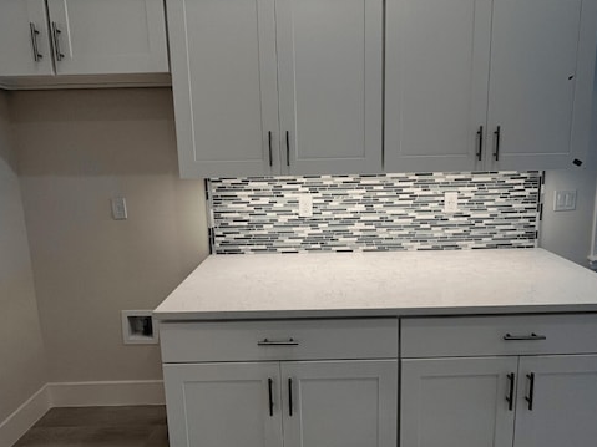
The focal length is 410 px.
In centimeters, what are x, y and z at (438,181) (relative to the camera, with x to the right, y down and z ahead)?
(71, -21, 205)

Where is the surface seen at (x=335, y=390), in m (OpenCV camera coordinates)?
(0.14, 0.62, 1.51)

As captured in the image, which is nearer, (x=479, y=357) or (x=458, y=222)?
(x=479, y=357)

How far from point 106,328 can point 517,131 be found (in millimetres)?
2308

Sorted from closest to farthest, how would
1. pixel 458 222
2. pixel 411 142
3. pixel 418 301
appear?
pixel 418 301 → pixel 411 142 → pixel 458 222

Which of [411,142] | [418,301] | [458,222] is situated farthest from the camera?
[458,222]

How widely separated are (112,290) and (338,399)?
1424 millimetres

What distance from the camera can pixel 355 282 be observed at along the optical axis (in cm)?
169

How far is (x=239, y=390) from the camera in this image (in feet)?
4.99

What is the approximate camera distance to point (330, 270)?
6.06 feet

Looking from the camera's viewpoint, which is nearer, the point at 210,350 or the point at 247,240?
the point at 210,350

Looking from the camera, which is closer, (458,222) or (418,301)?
(418,301)

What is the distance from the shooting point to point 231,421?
154 cm

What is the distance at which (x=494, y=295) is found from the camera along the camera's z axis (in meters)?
1.49

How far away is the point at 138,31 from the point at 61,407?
2.08 metres

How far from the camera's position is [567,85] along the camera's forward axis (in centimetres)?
167

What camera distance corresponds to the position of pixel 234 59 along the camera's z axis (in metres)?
1.69

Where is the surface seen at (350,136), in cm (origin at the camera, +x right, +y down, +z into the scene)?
(23, -37, 174)

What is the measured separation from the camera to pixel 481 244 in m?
2.11

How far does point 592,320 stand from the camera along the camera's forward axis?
1.43 metres

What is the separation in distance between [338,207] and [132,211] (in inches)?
43.0

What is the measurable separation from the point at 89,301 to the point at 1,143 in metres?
0.91

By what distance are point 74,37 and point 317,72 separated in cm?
99
